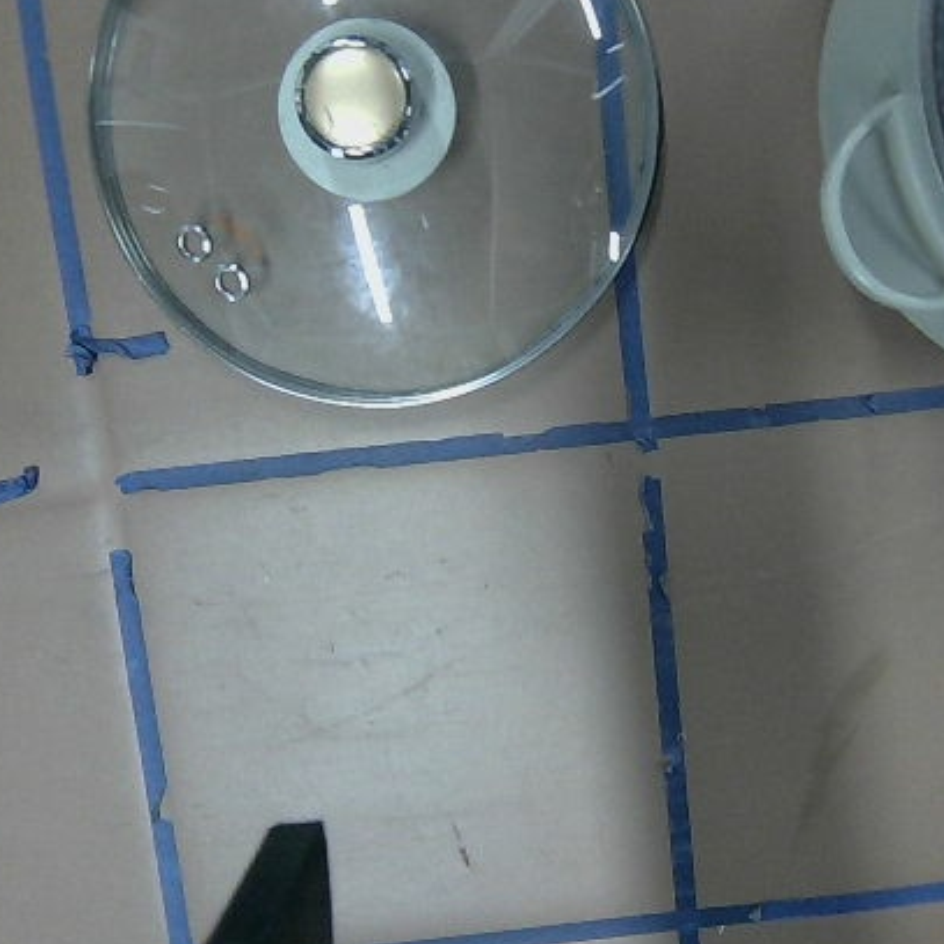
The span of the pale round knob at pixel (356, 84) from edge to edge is 4.0 centimetres.
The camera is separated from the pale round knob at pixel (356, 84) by 39.9 centimetres.
